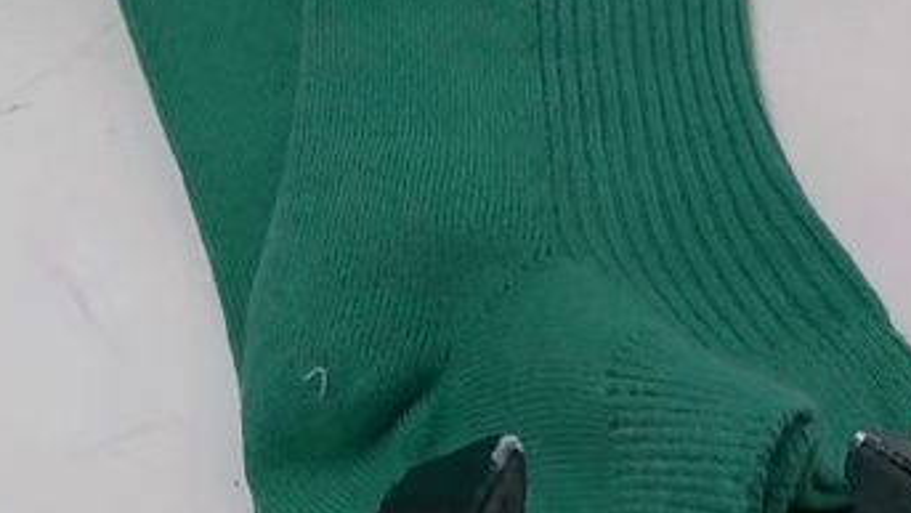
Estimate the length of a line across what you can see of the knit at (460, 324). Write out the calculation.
True size ≈ 8.7 cm
Edges: (239, 369), (840, 248)
Size in the image = √((840 − 239)² + (369 − 248)²) = 613 px
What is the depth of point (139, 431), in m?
0.153
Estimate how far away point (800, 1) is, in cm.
19.7
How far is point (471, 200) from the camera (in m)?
0.155
